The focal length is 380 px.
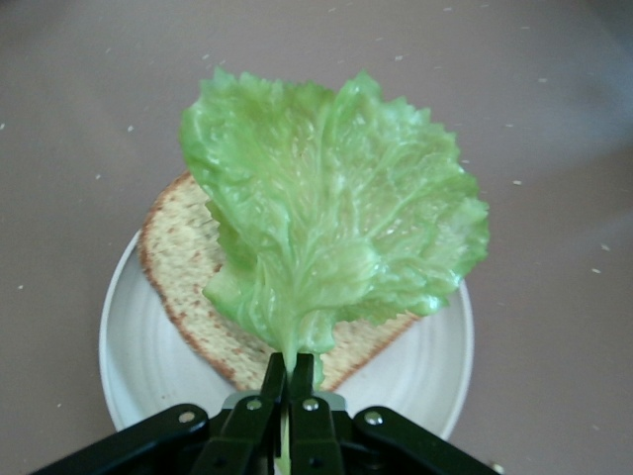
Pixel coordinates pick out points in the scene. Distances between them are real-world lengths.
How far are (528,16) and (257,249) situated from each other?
0.985 feet

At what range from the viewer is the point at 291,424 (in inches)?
4.36

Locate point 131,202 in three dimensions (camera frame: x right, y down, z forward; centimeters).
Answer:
(-11.2, -2.2, 22.7)

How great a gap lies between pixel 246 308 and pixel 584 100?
0.997 feet

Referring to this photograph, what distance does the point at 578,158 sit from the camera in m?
0.282

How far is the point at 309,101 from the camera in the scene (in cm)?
14.6

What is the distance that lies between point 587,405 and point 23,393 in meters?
0.342

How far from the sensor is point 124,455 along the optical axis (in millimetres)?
95

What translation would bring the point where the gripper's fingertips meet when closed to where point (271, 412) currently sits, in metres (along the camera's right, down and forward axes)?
(-0.004, -0.007, -0.047)

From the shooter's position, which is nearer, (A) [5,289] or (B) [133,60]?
(A) [5,289]

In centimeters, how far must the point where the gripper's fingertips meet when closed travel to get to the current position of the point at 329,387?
4.8

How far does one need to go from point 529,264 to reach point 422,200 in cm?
16.3

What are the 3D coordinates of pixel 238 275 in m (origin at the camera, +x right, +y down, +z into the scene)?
(-0.031, 0.014, 0.149)

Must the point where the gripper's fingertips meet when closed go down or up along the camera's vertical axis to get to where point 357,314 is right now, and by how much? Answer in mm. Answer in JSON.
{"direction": "up", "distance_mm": 30}

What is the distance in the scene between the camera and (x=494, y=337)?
24.9 cm

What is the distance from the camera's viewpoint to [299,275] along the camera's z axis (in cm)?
14.0

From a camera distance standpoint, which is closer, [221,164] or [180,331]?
[221,164]

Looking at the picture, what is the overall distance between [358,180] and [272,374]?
0.077 m

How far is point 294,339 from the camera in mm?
141

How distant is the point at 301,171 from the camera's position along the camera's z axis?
140mm

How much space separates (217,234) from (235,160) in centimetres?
6.0

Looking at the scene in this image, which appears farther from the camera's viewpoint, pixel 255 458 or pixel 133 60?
pixel 133 60

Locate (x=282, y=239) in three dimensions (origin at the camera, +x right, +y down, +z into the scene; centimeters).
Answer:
(-1.3, 0.0, 13.9)

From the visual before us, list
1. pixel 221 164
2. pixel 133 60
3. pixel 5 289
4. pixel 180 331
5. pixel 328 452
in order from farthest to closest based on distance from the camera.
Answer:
pixel 133 60, pixel 5 289, pixel 180 331, pixel 221 164, pixel 328 452

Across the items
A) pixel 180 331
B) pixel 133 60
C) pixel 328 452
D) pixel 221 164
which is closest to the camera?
pixel 328 452

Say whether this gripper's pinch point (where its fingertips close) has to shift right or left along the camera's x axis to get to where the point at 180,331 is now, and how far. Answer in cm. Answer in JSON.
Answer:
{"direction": "left", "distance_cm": 5.7}

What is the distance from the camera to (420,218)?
0.143 metres
